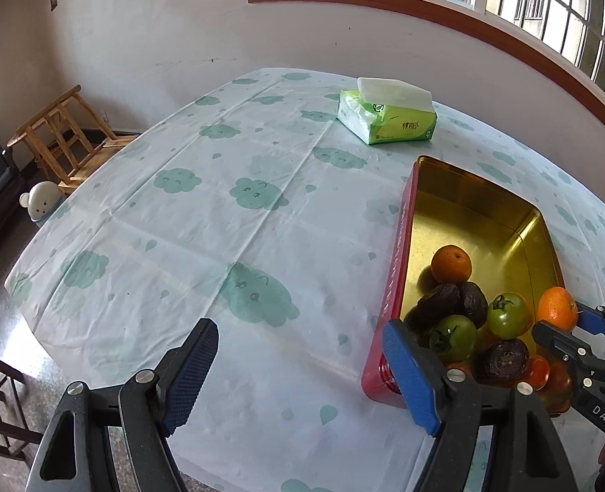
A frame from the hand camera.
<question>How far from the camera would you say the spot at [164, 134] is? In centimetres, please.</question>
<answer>35.9</answer>
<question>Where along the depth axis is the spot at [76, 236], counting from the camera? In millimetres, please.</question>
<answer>225</answer>
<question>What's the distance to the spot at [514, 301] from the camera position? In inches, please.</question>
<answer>5.8</answer>
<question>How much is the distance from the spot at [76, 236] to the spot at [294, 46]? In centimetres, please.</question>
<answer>88.0</answer>
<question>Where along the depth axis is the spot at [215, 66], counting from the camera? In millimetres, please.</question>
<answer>879</answer>
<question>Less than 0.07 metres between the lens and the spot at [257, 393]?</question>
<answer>No</answer>
